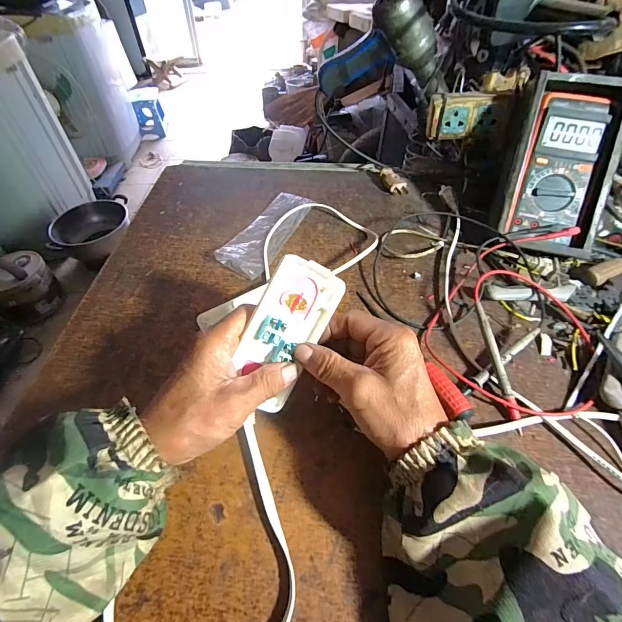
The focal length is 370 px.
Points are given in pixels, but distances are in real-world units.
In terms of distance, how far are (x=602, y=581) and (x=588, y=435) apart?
179 millimetres

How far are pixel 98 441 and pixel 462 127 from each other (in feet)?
1.81

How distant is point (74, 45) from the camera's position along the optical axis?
1.56 metres

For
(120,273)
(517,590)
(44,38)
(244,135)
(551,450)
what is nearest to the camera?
(517,590)

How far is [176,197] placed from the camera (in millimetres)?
550

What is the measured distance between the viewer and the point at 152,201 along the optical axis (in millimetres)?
539

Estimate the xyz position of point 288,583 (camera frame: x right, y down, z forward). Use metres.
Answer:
(-0.017, 0.186, 0.269)

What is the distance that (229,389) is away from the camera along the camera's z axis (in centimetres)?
26.7

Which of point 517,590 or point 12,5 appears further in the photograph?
point 12,5

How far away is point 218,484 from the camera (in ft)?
1.00

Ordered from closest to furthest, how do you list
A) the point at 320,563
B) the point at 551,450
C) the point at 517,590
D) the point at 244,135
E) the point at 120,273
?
the point at 517,590, the point at 320,563, the point at 551,450, the point at 120,273, the point at 244,135

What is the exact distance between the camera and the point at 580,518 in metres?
0.25

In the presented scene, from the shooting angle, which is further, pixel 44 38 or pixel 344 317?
pixel 44 38

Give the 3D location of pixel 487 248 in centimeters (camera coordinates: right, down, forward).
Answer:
(21.4, -8.0, 46.1)

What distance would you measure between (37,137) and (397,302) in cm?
165.2

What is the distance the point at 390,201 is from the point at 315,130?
1.59 metres

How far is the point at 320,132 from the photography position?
6.291 ft

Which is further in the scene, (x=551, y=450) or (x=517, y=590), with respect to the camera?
(x=551, y=450)

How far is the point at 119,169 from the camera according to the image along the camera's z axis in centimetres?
199.5

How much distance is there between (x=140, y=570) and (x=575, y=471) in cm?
35.0

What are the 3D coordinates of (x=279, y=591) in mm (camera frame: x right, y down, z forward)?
(-24, 190, 267)

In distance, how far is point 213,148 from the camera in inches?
99.60

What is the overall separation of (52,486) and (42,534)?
0.02 metres
